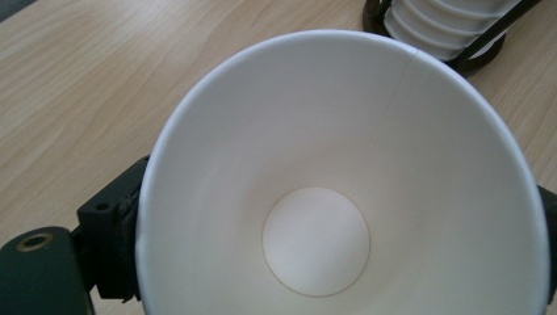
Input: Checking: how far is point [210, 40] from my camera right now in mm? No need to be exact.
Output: 223mm
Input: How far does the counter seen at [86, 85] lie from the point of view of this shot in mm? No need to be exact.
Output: 209mm
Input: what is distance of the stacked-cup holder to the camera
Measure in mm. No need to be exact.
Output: 174mm
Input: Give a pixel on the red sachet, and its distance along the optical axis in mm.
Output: Red sachet not found
